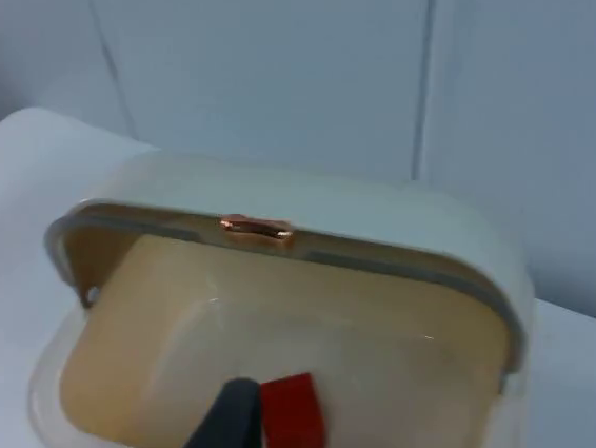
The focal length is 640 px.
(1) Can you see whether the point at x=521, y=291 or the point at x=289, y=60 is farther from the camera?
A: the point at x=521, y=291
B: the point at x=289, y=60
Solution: B
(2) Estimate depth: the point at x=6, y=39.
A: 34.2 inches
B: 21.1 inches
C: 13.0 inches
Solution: A
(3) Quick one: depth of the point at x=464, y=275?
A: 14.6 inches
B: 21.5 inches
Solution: A
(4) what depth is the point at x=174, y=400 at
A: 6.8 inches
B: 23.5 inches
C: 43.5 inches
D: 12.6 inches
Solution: B
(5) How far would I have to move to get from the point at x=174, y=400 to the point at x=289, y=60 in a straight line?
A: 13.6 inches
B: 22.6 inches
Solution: A
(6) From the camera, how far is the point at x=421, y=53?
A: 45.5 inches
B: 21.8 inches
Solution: B
